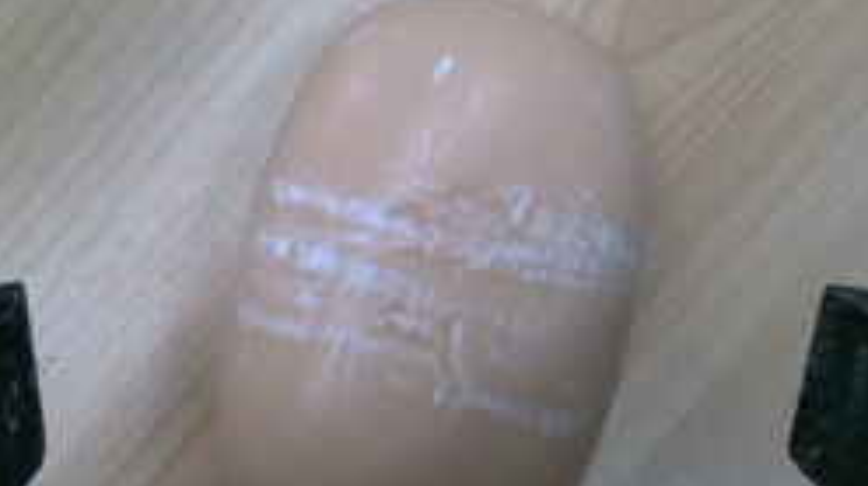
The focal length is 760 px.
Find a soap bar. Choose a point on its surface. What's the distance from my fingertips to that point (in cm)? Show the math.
Where the fingertips would meet: at (404, 311), depth ≈ 11.2 cm
Soap bar: at (439, 288), depth ≈ 10.4 cm
Ahead = object depth − fingertip depth = 10.4 − 11.2 = -0.8 cm
Right of the fingertips ≈ 0.4 cm
Down from the fingertips ≈ -0.3 cm
Distance = √(ahead² + right² + down²) = √((-0.8)² + 0.4² + (-0.3)²) = 0.9 cm
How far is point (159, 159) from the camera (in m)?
0.132
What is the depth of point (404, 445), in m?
0.105
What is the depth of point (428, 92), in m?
0.109
